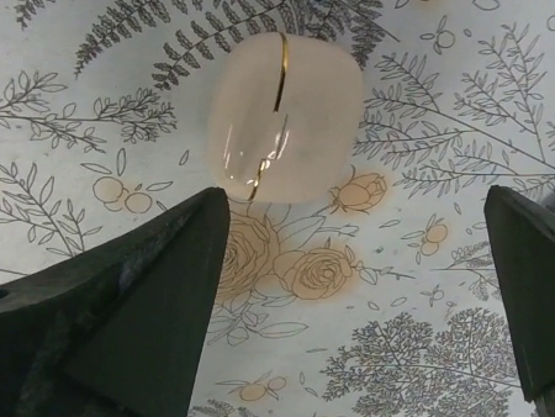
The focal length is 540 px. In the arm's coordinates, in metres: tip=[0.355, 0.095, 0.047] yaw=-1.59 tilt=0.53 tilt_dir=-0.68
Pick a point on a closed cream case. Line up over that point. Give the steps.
Closed cream case: pixel (284, 133)
Going straight down, the gripper lands at: (315, 133)
Offset right in the image ≈ -0.017 m
Offset up in the image ≈ 0.020 m
Image right, in the arm's axes = (cos(yaw), sin(yaw)) = (cos(-1.59), sin(-1.59)) = (-0.019, -1.000)
Image up, in the arm's axes = (-sin(yaw), cos(yaw)) = (1.000, -0.019)
Move = offset right × image right + offset up × image up = -0.017 × (-0.019, -1.000) + 0.020 × (1.000, -0.019) = (0.020, 0.017) m
Goal = tip + move = (0.355, 0.095) + (0.020, 0.017) = (0.375, 0.112) m
Length of the move = √(0.020² + 0.017²) = 0.026 m
Lined up to begin with (within 0.02 m)? 0.026 ≥ 0.02, so no
